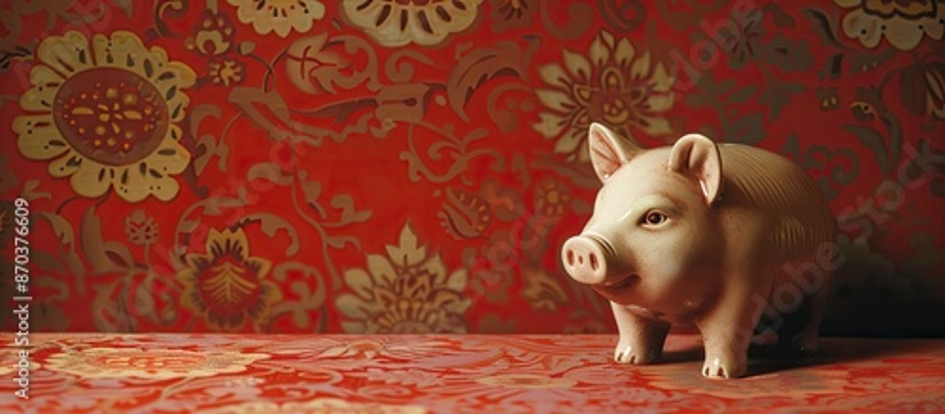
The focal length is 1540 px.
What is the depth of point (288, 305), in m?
0.944
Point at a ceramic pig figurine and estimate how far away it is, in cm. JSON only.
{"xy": [704, 246], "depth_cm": 77.5}
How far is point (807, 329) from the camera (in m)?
0.856
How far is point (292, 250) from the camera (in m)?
0.941
